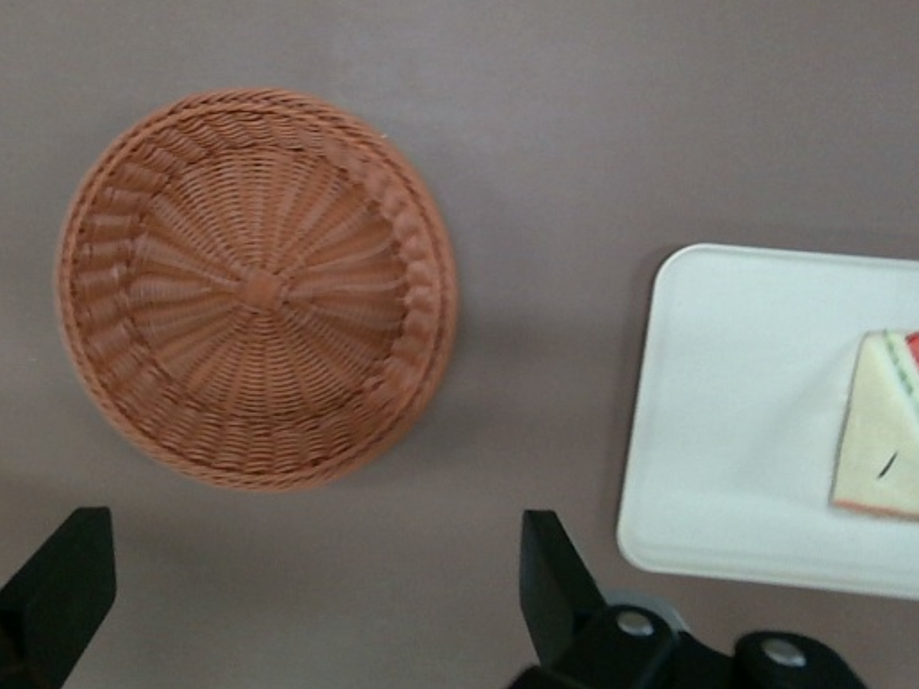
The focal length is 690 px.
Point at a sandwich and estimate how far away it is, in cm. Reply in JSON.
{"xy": [891, 429], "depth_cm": 53.0}
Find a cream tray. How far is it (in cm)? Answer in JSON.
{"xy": [727, 413], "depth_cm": 54.0}
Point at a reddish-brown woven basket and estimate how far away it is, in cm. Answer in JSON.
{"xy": [257, 288], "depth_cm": 53.8}
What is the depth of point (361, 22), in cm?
51.4
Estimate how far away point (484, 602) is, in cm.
58.2
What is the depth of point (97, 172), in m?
0.489
